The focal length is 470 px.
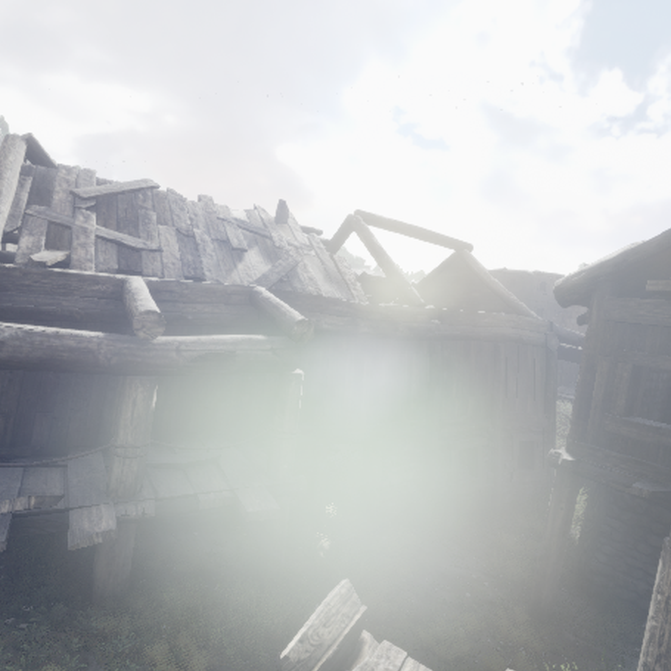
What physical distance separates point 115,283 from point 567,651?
9842 millimetres

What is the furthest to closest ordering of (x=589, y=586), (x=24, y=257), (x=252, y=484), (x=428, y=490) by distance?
(x=428, y=490)
(x=589, y=586)
(x=24, y=257)
(x=252, y=484)

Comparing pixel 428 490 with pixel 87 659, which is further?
pixel 428 490

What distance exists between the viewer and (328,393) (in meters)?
10.8

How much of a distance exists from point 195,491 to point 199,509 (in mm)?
288

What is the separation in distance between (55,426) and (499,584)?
28.8ft

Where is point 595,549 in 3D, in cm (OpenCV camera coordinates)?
(564, 463, 973)

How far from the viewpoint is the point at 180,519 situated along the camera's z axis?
31.3 feet

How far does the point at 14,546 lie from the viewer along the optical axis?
25.4ft

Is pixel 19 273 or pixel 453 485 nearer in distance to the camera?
pixel 19 273

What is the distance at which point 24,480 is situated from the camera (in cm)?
735

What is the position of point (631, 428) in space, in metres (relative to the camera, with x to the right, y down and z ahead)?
(4.97, 1.56, 7.42)

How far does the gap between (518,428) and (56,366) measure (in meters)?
11.9

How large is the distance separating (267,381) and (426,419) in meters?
4.41

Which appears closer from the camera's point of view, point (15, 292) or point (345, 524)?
point (15, 292)

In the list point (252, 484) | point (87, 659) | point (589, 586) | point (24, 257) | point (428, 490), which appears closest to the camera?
point (87, 659)

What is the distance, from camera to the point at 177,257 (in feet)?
34.8

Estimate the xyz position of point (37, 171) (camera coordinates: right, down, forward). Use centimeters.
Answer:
(-666, -372, 1143)

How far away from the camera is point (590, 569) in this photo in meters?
9.76

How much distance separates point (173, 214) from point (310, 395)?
5650 millimetres

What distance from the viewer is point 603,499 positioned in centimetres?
966

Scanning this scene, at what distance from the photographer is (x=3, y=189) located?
996cm

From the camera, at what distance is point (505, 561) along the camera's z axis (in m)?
10.2
